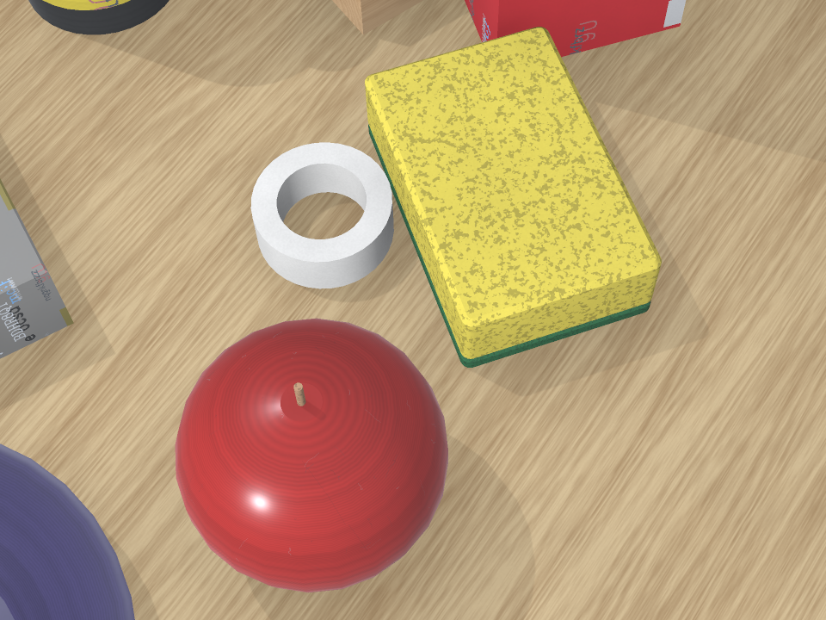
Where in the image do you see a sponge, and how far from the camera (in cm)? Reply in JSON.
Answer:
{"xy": [509, 196], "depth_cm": 48.1}

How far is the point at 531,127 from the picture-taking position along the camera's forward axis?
0.494 metres

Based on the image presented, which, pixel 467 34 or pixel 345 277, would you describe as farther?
pixel 467 34

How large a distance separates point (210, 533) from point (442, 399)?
0.106 m

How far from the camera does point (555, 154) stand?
1.603ft

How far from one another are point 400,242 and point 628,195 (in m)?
0.086

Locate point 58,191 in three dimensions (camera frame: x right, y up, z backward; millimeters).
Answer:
(-132, 44, -526)

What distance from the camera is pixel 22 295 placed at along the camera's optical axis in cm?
46.9

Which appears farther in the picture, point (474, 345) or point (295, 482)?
point (474, 345)

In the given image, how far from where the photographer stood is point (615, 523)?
0.460 m

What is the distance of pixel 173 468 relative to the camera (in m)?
0.473

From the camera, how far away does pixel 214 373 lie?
416mm

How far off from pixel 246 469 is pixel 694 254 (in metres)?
0.197

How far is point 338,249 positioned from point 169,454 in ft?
0.298

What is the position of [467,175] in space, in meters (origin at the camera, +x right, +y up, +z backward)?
(0.019, 0.046, -0.485)

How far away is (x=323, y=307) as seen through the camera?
1.641 ft

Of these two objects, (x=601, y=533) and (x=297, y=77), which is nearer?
(x=601, y=533)

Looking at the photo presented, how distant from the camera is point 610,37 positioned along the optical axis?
0.548 metres
